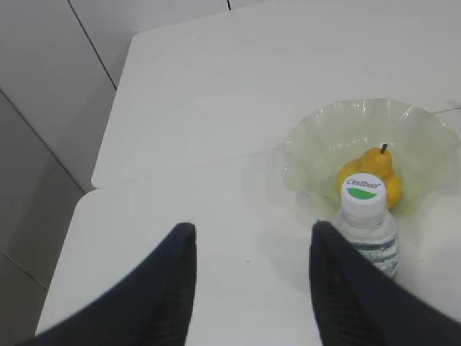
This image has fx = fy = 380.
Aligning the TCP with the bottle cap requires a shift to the right.
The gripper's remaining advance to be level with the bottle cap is 15.4 cm.
